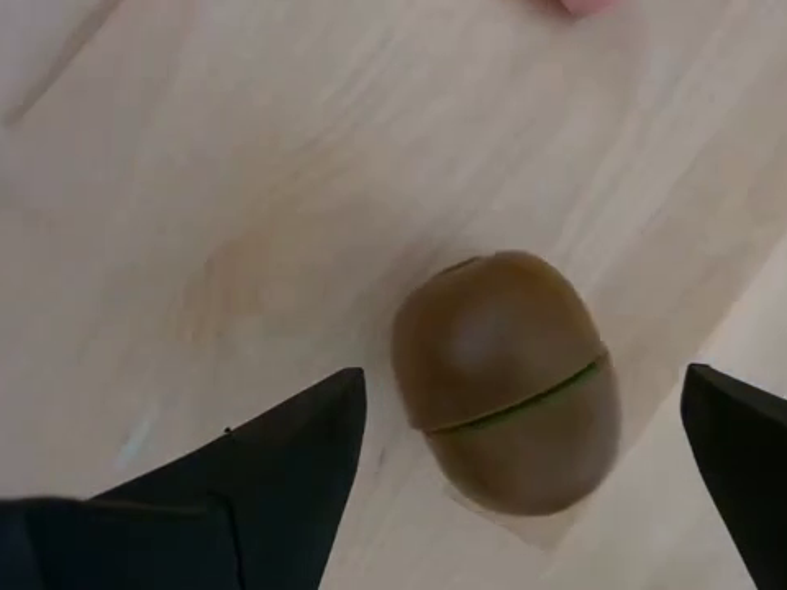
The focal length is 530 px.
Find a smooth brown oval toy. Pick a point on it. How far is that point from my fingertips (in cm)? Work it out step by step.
Where the fingertips would meet: at (520, 389), depth ≈ 10.9 cm
Smooth brown oval toy: at (499, 353), depth ≈ 11.2 cm
Forward = object depth - fingertip depth = 11.2 - 10.9 = 0.3 cm
Right of the fingertips ≈ -0.4 cm
Down from the fingertips ≈ -0.7 cm
Distance = √(forward² + right² + down²) = √(0.3² + (-0.4)² + (-0.7)²) = 0.9 cm
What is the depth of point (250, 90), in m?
0.126
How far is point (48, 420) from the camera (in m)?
0.126
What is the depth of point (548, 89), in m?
0.149
